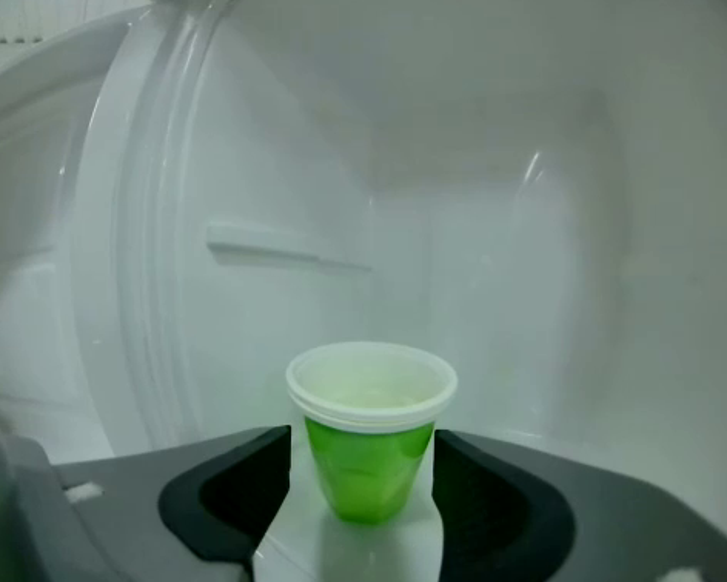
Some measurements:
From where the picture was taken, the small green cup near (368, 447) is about 6.7 cm away.
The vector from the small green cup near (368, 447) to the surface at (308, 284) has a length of 11.1 cm.
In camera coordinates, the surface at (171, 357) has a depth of 8.6 cm.
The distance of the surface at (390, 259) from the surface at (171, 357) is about 16.9 cm.
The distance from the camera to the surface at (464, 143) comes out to 16.2 cm.
